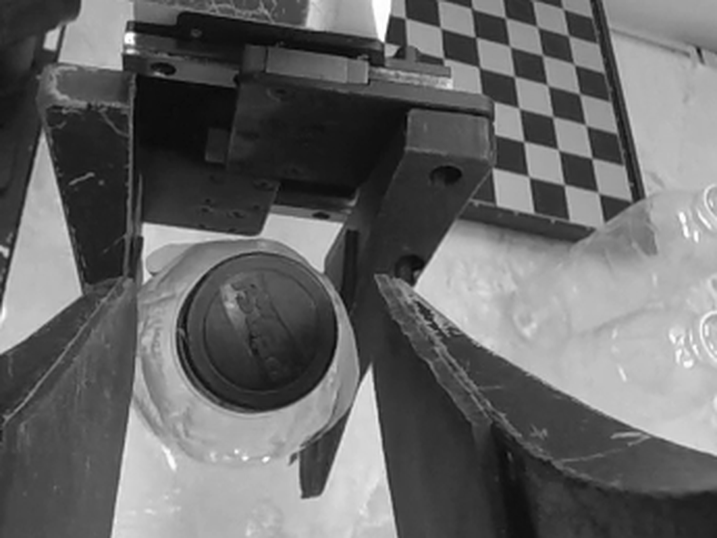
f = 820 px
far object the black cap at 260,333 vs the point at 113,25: The point at 113,25.
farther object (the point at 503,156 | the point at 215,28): The point at 503,156.
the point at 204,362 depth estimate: 149 mm.
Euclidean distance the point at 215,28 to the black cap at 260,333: 77 mm.
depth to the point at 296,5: 133 mm.
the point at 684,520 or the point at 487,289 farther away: The point at 487,289.
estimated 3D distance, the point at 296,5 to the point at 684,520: 106 mm.
